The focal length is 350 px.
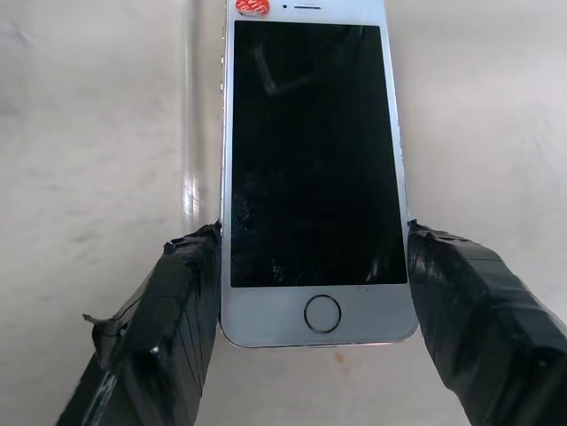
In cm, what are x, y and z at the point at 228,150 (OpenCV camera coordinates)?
(-1.5, -1.8, 10.3)

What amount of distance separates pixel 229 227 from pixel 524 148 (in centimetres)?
11.4

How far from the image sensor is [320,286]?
0.096m

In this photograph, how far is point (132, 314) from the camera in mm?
61

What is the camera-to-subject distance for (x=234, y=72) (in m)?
0.108

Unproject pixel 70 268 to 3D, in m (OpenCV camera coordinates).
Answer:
(-0.064, 0.017, 0.106)

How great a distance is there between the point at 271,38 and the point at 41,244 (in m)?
0.096

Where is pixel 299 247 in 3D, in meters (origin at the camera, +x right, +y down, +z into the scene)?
(0.006, 0.010, 0.099)

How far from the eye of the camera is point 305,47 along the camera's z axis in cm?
11.2

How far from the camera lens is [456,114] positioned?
129mm

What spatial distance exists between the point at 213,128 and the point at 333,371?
8.8 centimetres

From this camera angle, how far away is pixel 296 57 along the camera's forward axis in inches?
4.37

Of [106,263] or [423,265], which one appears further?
[106,263]

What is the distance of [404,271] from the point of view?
98 millimetres

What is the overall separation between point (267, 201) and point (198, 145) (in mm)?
35

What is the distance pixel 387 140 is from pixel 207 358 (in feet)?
0.261

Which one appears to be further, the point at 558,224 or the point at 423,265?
the point at 558,224

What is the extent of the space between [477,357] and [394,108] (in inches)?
2.99

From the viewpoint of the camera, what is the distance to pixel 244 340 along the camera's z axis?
0.301 ft

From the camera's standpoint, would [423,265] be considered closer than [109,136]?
Yes

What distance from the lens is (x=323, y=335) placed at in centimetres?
9.3
